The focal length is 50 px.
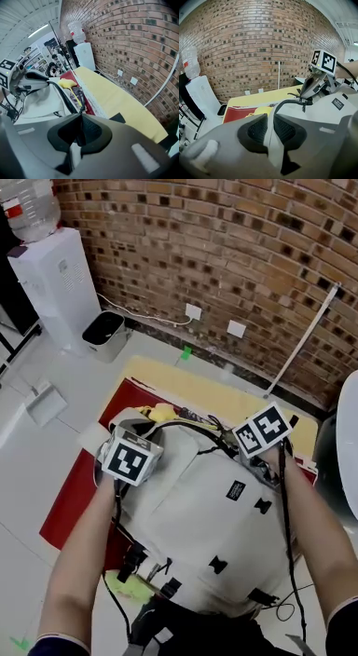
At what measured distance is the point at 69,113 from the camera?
13.1 cm

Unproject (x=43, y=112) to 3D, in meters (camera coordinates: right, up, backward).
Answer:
(-0.139, -0.074, -0.118)

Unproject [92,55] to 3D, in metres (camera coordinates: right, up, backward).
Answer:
(0.069, 0.682, -0.967)

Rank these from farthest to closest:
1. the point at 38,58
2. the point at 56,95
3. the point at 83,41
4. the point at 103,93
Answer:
the point at 38,58 → the point at 83,41 → the point at 103,93 → the point at 56,95

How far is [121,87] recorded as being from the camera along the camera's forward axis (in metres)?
0.92

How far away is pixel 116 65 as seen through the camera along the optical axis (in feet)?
2.46

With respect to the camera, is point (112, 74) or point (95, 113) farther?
point (112, 74)

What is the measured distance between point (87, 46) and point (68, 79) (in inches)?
36.01

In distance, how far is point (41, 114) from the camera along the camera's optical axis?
11.5cm

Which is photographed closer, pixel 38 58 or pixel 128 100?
pixel 128 100

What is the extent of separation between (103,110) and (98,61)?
3.983 ft

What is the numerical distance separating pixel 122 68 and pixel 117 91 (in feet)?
2.33

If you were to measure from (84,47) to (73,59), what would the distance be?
0.73 m

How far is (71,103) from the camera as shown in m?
0.14

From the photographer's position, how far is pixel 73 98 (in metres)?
0.15

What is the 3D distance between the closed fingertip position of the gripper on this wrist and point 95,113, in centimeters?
6.2

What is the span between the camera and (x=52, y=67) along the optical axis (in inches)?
57.18

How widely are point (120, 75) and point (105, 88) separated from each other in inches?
30.23

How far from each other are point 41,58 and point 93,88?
4018mm

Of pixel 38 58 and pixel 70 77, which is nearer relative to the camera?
pixel 70 77

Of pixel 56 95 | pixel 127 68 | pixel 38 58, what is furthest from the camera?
pixel 38 58

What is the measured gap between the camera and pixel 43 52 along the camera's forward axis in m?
2.27

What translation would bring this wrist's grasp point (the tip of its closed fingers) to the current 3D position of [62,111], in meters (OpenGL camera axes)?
(-0.049, -0.011, -0.017)

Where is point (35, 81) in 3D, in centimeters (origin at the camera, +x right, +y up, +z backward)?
(-17.1, 2.3, -11.8)

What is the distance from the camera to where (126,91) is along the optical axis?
0.84m

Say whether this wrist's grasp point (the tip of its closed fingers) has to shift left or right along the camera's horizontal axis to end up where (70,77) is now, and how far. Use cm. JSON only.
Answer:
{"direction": "left", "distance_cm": 9.1}
